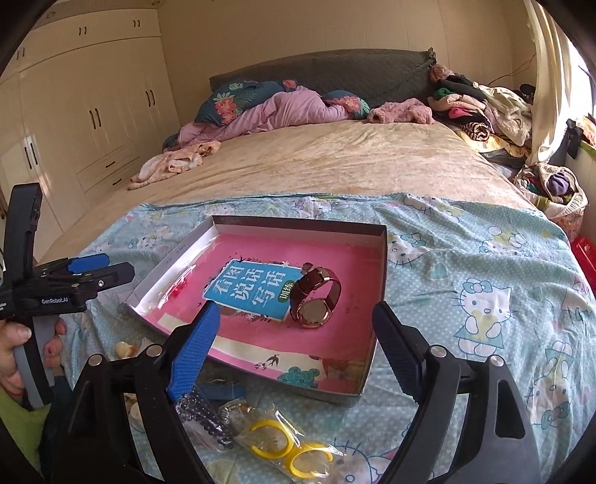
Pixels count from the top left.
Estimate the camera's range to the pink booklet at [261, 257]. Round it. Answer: approximately 13 in
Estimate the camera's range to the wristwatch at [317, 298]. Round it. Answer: approximately 10 in
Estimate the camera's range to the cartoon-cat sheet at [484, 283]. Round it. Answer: approximately 9 in
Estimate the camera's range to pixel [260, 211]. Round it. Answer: approximately 18 in
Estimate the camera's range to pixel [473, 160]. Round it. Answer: approximately 23 in
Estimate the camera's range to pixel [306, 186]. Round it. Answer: approximately 20 in
